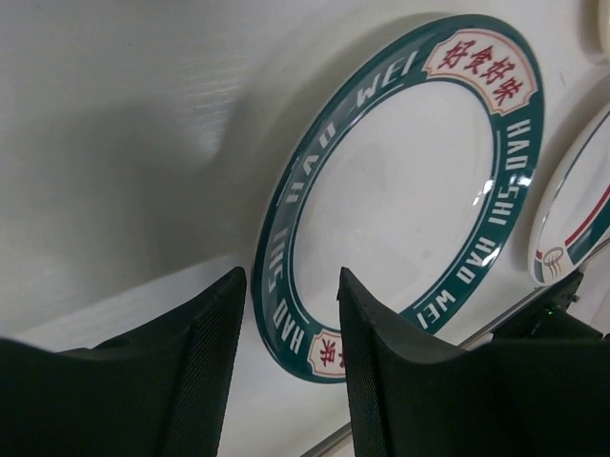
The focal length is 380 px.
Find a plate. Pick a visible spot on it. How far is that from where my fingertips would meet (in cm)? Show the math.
Where the fingertips would meet: at (289, 273), depth ≈ 14.9 cm
Plate: at (403, 186), depth ≈ 19.6 cm
Ahead = object depth - fingertip depth = 19.6 - 14.9 = 4.7 cm
Right of the fingertips ≈ 5.8 cm
Down from the fingertips ≈ -4.1 cm
Total distance = sqrt(ahead^2 + right^2 + down^2) = sqrt(4.7^2 + 5.8^2 + (-4.1)^2) = 8.5 cm
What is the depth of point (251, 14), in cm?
11.7
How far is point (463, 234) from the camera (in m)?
0.25
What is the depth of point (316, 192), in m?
0.16
